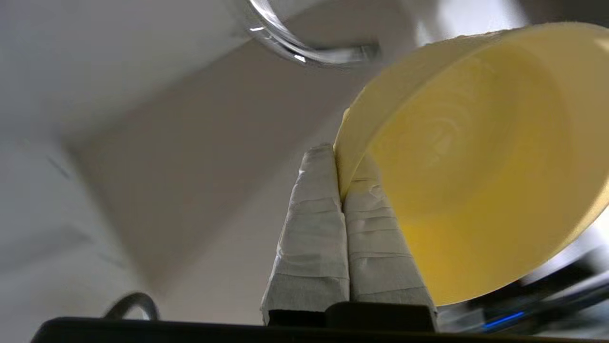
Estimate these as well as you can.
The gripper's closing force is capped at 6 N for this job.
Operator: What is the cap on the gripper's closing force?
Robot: The closing force is capped at 6 N.
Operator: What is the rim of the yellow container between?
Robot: The rim is between the two fingers of the gripper.
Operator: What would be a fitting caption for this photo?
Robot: A gripper with wrapped fingers holds a yellow container by its rim.
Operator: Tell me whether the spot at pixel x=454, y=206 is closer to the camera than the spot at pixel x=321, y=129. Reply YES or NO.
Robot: YES.
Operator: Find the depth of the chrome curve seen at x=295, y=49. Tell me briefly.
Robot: Roughly 263 millimeters from the viewpoint.
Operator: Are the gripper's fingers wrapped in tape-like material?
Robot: Yes, they are.
